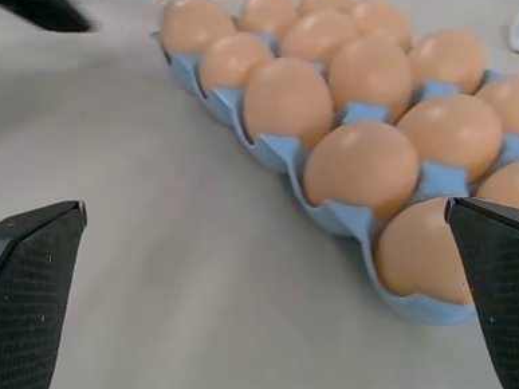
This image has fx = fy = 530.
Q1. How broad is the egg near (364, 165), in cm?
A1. 4.4

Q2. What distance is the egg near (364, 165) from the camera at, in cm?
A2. 20.5

